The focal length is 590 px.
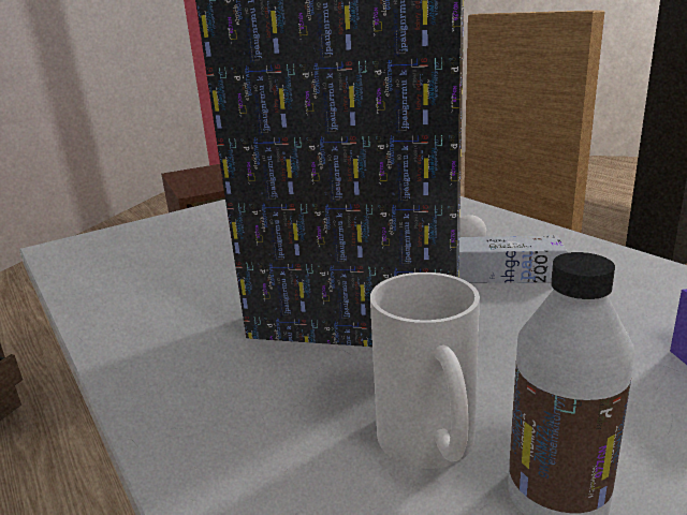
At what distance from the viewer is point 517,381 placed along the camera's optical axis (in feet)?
1.088

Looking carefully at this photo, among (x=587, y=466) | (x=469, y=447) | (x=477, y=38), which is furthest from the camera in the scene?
(x=477, y=38)

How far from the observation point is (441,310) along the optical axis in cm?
41.5

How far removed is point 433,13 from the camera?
0.409m

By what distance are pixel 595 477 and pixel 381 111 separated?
28.4 centimetres

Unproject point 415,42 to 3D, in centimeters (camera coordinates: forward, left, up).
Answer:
(41.9, -5.2, 15.4)

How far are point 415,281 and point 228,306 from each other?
0.278 meters

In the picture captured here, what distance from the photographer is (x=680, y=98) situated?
186.5 cm

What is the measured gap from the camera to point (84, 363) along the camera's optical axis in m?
0.539

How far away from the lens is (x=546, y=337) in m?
0.307

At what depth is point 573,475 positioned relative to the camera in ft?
1.058

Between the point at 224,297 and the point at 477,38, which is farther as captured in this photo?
the point at 477,38

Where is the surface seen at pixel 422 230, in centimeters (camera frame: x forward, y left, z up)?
(47.6, -6.4, 2.2)

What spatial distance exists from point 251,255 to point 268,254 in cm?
1.6

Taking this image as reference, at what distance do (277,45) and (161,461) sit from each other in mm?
315

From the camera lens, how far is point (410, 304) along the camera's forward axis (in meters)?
0.417

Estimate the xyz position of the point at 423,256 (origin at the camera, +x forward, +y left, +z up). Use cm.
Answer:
(48.5, -6.6, 0.0)

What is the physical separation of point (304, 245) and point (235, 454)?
18.0 centimetres

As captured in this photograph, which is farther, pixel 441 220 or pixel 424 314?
pixel 441 220

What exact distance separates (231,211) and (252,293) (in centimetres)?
7.9

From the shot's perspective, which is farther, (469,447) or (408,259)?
(408,259)

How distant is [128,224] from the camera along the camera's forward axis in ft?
2.912

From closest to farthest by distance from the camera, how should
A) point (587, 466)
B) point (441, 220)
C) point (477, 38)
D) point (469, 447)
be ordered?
point (587, 466) → point (469, 447) → point (441, 220) → point (477, 38)
